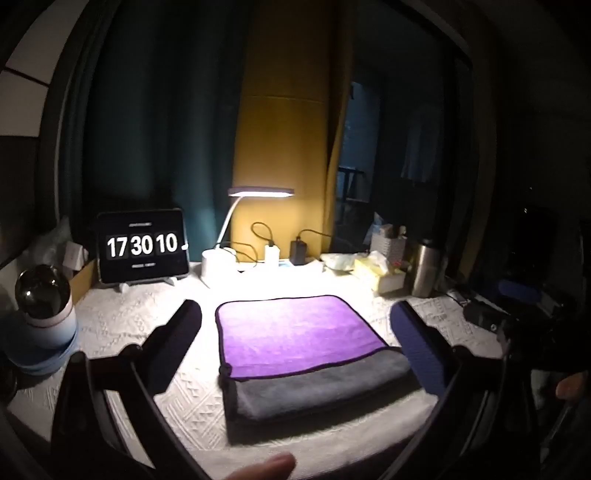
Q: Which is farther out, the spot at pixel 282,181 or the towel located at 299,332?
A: the spot at pixel 282,181
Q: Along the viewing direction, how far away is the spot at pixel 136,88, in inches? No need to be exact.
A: 15 inches
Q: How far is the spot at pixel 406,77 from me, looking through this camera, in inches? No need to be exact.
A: 47 inches
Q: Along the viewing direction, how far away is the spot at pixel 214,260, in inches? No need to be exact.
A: 21 inches
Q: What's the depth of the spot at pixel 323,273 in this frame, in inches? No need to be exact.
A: 27 inches
